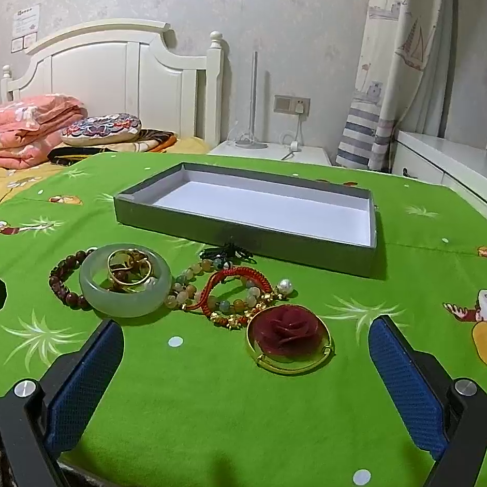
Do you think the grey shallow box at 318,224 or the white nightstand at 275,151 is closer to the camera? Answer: The nearer one is the grey shallow box.
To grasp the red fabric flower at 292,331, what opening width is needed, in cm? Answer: Roughly 5.1 centimetres.
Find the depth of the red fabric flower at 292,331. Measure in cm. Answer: The red fabric flower at 292,331 sits about 20.6 centimetres away.
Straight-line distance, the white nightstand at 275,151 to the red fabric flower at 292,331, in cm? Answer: Around 127.3 centimetres.
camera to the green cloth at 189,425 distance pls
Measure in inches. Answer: Approximately 6.2 inches.
